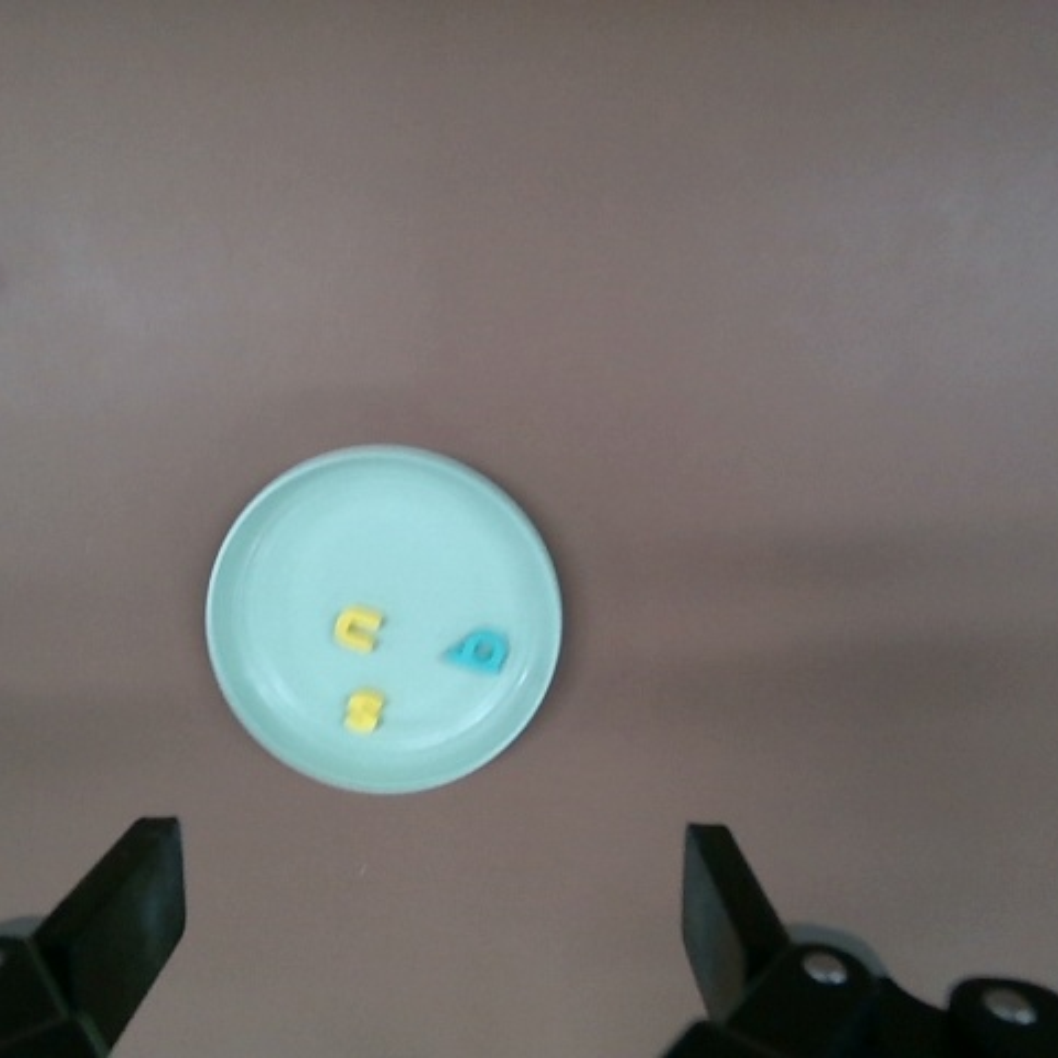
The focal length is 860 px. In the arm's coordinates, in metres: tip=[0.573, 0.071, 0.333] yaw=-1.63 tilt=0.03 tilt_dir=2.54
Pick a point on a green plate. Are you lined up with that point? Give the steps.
Green plate: at (400, 534)
Spot straight below the gripper: (481, 555)
Gap right in the picture ≈ -0.047 m
Gap up in the picture ≈ 0.012 m
Picture right, in the arm's axes = (cos(yaw), sin(yaw)) = (cos(-1.63), sin(-1.63)) = (-0.059, -0.998)
Picture up, in the arm's axes = (-sin(yaw), cos(yaw)) = (0.998, -0.059)
Move = gap right × picture right + gap up × picture up = -0.047 × (-0.059, -0.998) + 0.012 × (0.998, -0.059) = (0.015, 0.046) m
Goal = tip + move = (0.573, 0.071) + (0.015, 0.046) = (0.588, 0.117) m
Length of the move = √(0.015² + 0.046²) = 0.048 m
Lined up (within 0.02 m)? 0.048 ≥ 0.02, so no
